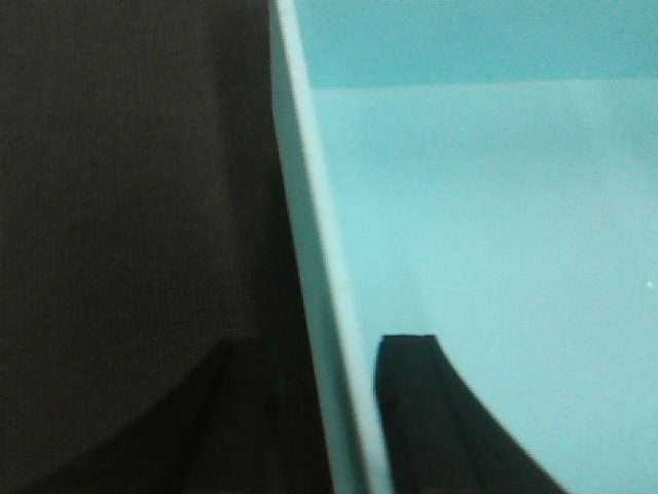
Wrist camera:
the point at (575, 442) depth estimate: 8.0 inches
the point at (367, 458) distance to camera: 3.5 inches
depth to the point at (355, 87): 9.5 inches
distant one of the point at (407, 45), the point at (389, 448): The point at (407, 45)
real distance the point at (367, 458) to the point at (407, 45): 6.8 inches
